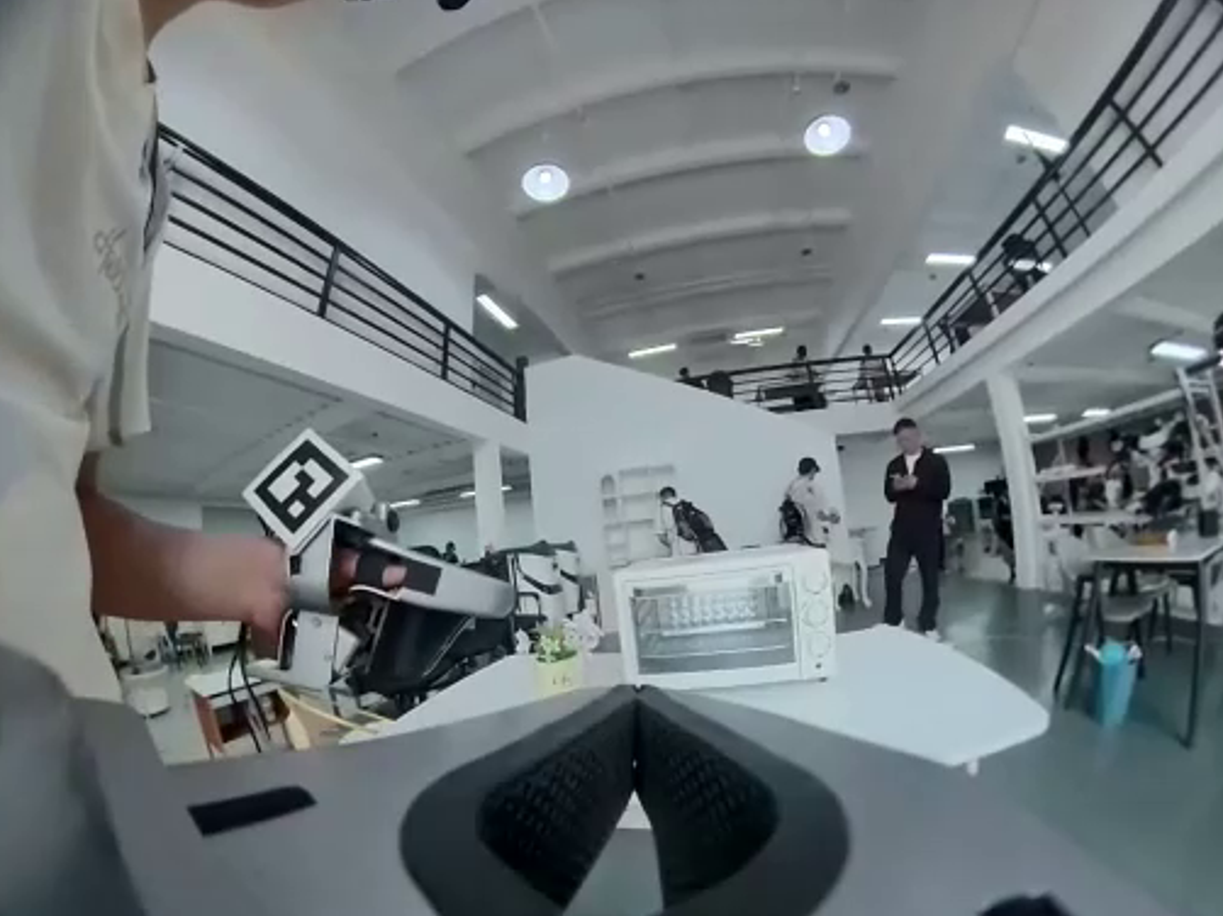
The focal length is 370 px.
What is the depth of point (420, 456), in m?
4.63
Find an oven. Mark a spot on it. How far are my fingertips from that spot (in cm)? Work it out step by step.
Where the fingertips would meet: at (613, 684), depth: about 10.7 cm
Oven: at (727, 615), depth: about 83.7 cm
Ahead = object depth - fingertip depth = 83.7 - 10.7 = 73.0 cm
Right of the fingertips: about 22.2 cm
Down from the fingertips: about 19.2 cm
Straight-line distance = sqrt(ahead^2 + right^2 + down^2) = sqrt(73.0^2 + 22.2^2 + 19.2^2) = 78.7 cm
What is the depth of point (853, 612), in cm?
344.3
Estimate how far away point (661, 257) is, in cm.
572.4
